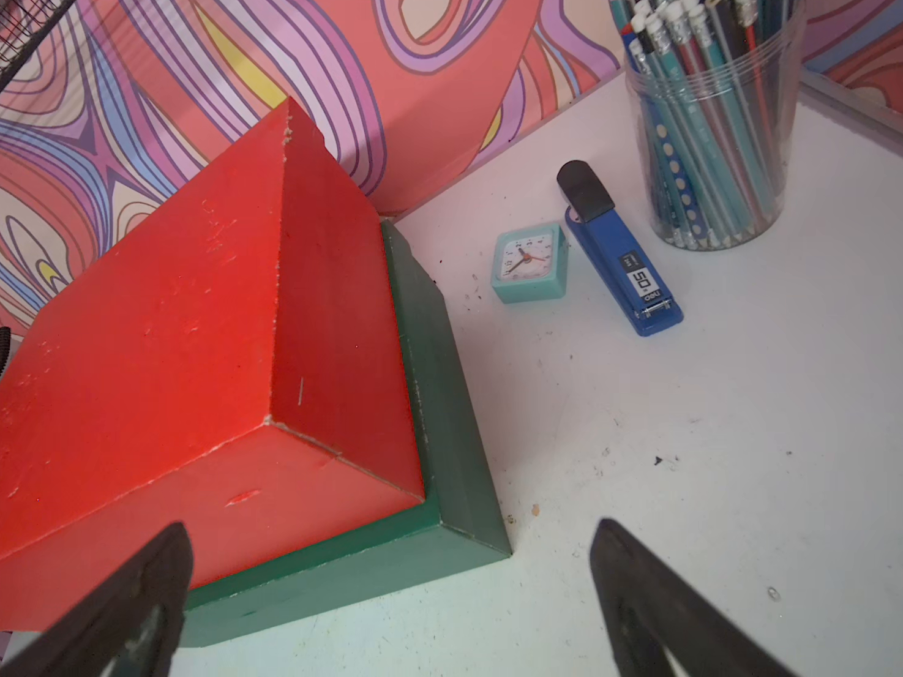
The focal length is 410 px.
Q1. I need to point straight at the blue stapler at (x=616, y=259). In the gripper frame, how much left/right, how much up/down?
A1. 0.170 m to the right; 0.022 m down.

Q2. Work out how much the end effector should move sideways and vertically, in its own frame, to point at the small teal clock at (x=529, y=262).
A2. 0.123 m to the right; 0.048 m down.

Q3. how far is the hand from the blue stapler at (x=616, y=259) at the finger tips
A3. 0.296 m.

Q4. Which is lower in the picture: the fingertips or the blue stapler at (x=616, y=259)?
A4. The fingertips.

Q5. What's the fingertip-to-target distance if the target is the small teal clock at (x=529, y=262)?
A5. 0.331 m.

